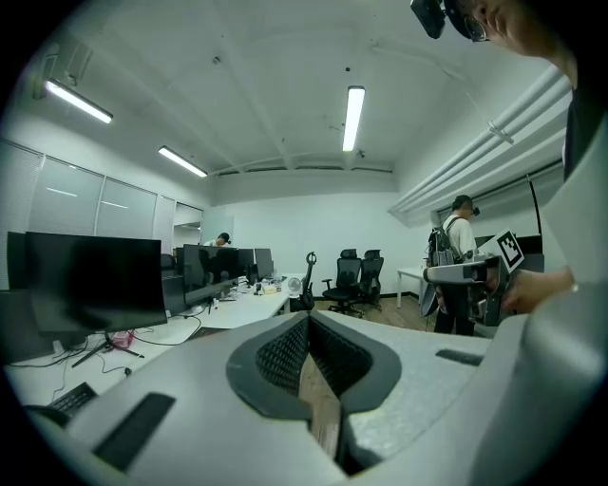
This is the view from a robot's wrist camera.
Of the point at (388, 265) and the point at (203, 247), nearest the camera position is the point at (203, 247).
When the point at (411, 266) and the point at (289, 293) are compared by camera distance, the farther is the point at (411, 266).
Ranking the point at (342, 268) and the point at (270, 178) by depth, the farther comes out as the point at (270, 178).
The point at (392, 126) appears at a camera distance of 2.1 metres.
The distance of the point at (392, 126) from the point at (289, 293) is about 3.4 metres.
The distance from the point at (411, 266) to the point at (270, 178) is 4.3 metres.
